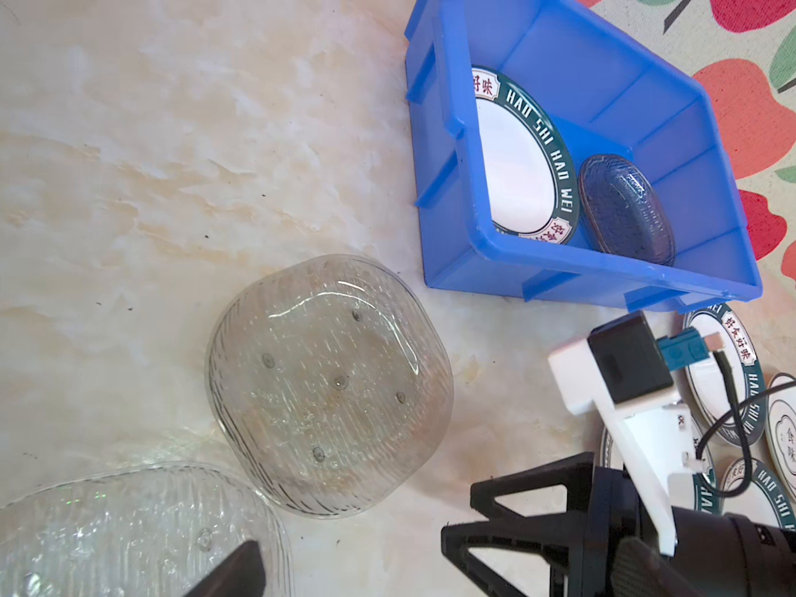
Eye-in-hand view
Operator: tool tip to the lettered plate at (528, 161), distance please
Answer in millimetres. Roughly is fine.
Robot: approx 378 millimeters
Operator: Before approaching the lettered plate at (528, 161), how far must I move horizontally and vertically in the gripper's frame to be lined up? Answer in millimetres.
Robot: 93 millimeters right; 62 millimeters up
